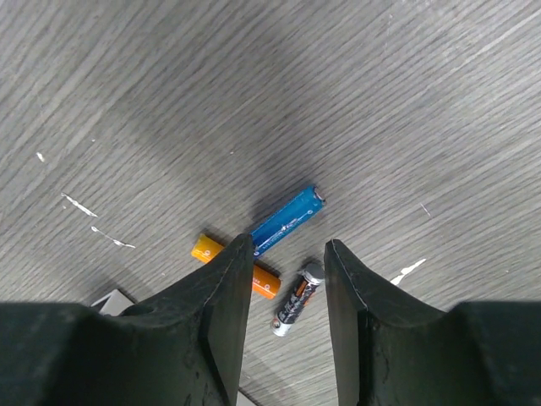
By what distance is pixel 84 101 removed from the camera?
144 mm

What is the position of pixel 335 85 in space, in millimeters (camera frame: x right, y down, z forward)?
(23, -42, 129)

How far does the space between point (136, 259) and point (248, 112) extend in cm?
9.3

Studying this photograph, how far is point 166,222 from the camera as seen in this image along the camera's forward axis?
0.167 meters

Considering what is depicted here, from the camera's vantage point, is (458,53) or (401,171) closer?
(458,53)

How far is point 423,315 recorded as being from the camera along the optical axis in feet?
0.231

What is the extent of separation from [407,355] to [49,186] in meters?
0.167

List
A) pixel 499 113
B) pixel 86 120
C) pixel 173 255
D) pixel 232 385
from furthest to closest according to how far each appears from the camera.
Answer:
pixel 173 255
pixel 86 120
pixel 499 113
pixel 232 385

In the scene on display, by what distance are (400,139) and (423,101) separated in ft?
0.051

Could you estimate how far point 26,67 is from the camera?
141mm

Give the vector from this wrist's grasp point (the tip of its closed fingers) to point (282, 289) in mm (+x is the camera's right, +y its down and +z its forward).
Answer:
(-1, 25, 28)

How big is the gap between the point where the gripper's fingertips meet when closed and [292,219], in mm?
11

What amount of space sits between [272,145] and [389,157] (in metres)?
0.045

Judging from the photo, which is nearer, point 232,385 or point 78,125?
point 232,385

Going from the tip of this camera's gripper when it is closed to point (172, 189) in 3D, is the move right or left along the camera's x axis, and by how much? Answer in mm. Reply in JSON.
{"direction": "left", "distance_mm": 48}

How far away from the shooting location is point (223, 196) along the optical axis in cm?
15.7

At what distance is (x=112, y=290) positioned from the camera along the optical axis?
192 millimetres

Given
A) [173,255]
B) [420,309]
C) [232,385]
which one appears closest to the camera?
[420,309]

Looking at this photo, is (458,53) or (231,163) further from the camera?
(231,163)

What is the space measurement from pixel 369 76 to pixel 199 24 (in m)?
0.061

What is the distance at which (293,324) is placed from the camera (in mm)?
188

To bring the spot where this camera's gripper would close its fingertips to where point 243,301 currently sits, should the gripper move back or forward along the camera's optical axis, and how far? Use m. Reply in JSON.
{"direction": "back", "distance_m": 0.027}

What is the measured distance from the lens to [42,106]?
0.148 meters

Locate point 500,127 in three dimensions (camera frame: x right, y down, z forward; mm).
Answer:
(84, -28, 127)

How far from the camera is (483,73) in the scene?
0.393ft

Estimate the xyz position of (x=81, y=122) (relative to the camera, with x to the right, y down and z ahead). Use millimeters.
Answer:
(-74, -32, 149)

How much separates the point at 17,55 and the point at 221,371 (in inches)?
5.28
